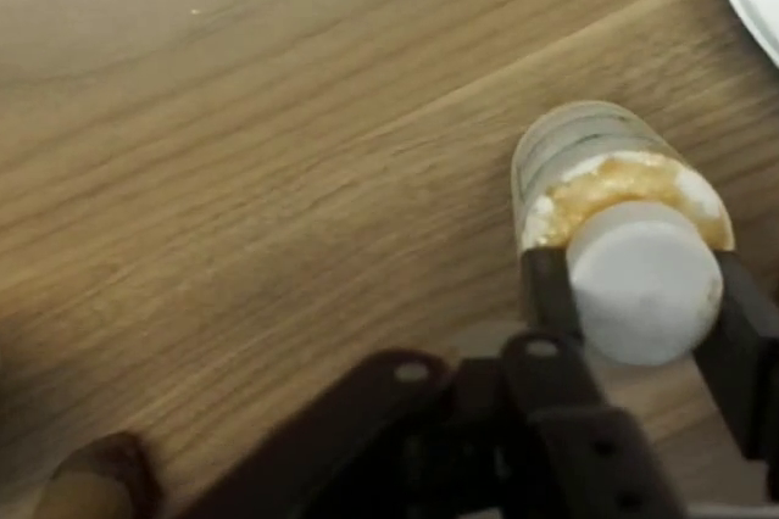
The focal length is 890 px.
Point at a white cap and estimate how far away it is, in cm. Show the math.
Location: (644, 269)
Edge pixels: (624, 202), (667, 360)
Apparent span = √((667 − 624)² + (360 − 202)²) = 164 px
Actual span ≈ 2.8 cm
Depth = focal length × actual span / apparent span = 890 × 2.8 / 164 = 15.2 cm
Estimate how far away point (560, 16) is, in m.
0.242
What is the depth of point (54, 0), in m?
0.242
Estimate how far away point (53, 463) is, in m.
0.280
